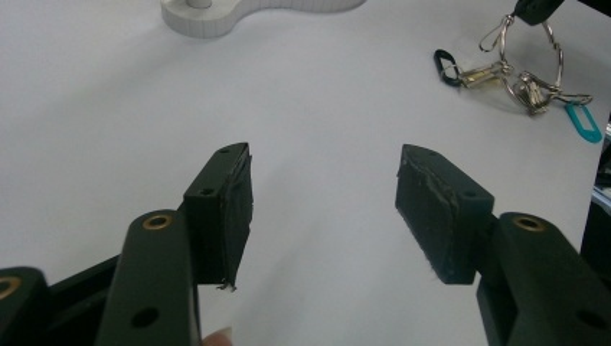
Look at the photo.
<question>What depth would a depth sensor at the camera report for point (261, 188)?</question>
<answer>Approximately 19 cm</answer>
<question>Quick check: how far is point (55, 45) from point (261, 188)?</question>
<answer>Approximately 18 cm</answer>
<question>Identify whichever of point (117, 214) and point (215, 120) lies farther from the camera.</question>
<answer>Point (215, 120)</answer>
<question>Along the viewing direction, how far away is point (222, 199)?</question>
<answer>Approximately 8 cm</answer>
